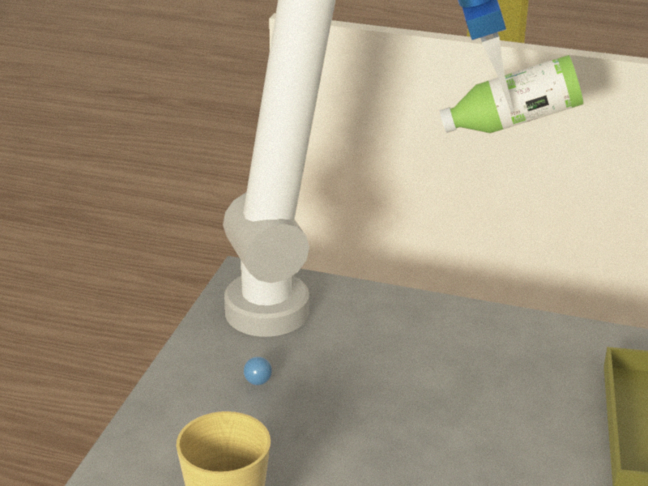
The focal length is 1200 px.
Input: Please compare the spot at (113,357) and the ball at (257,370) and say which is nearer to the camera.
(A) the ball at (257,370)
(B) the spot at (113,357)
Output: A
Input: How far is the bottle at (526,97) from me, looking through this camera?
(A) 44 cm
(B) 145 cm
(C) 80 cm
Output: B
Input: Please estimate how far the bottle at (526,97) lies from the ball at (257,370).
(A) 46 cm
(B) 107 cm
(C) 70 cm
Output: A
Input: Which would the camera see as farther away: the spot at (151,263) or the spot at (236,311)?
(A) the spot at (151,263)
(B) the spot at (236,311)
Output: A
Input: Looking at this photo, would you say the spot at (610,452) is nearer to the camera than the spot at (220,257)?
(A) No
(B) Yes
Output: B
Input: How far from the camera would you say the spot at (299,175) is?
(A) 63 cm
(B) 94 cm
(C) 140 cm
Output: C
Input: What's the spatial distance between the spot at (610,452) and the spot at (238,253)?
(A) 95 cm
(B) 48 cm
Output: B
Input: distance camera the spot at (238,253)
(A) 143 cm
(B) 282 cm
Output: A
